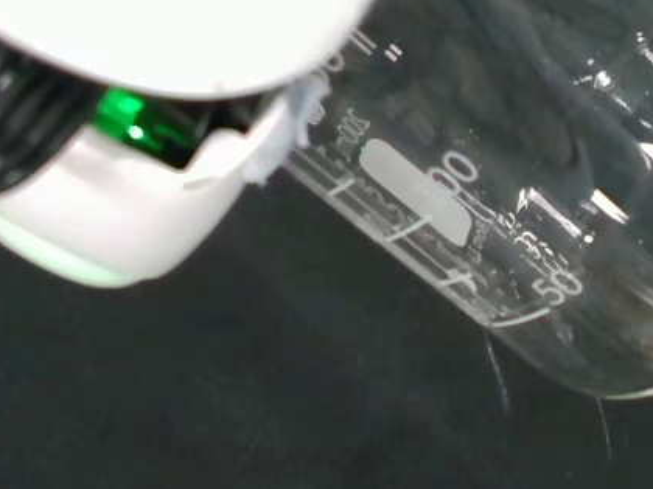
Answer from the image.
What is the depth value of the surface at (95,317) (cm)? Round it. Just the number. 25
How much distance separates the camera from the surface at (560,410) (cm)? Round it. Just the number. 30
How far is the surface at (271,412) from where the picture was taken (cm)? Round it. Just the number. 27
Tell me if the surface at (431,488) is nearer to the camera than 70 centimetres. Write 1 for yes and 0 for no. 1
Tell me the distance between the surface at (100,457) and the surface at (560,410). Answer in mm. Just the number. 141
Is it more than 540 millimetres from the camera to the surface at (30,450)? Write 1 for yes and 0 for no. 0
